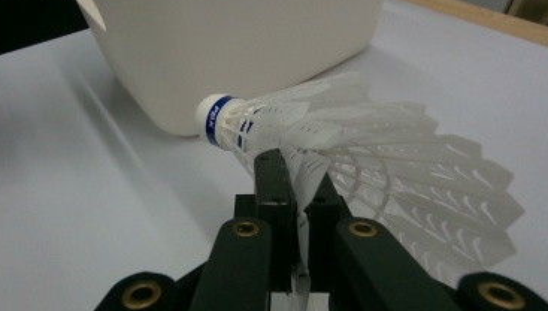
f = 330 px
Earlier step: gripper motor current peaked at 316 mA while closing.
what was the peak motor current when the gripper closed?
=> The gripper motor current peaked at 316 mA.
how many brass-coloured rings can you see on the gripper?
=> Four
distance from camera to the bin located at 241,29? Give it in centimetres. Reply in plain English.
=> I'd say 21.7 cm.
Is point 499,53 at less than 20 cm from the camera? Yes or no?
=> No
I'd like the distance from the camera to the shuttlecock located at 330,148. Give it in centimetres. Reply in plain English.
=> Maybe 14.4 cm.
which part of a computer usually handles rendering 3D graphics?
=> The GPU
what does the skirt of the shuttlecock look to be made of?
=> Thin white plastic
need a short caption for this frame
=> A black gripper holds a white shuttlecock beside a white container on a pale tabletop.
